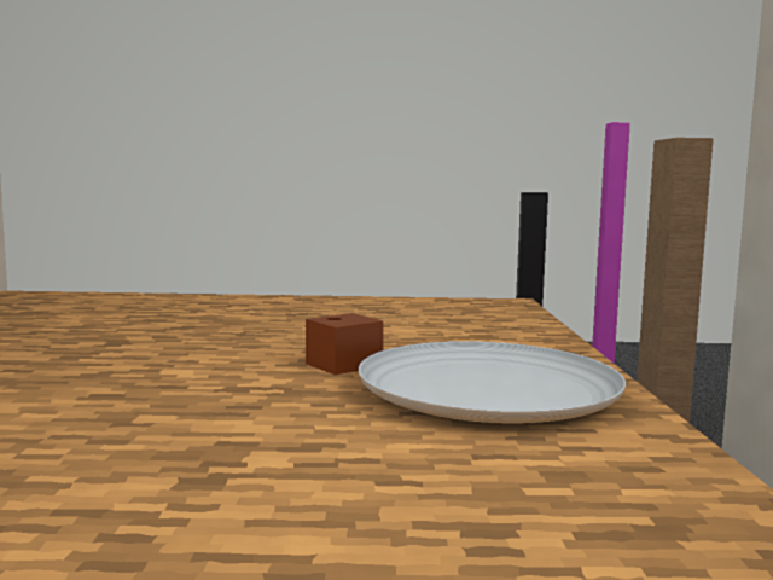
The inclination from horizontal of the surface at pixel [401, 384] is 0°.
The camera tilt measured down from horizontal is 9°.
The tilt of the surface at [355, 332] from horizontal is 90°.
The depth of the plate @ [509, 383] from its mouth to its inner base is 0.7 in.
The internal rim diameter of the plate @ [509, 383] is 9.5 in.
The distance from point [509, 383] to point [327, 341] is 7.4 in.
